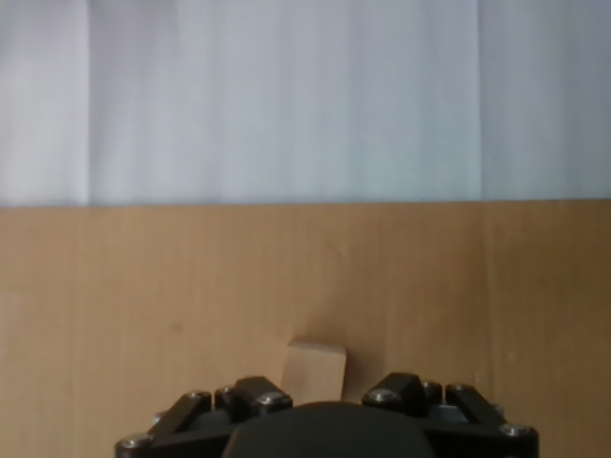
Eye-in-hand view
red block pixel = No red block in this image
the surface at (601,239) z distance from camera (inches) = 11.9
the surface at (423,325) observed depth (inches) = 11.9
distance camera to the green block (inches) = Not in view
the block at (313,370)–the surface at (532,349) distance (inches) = 4.6
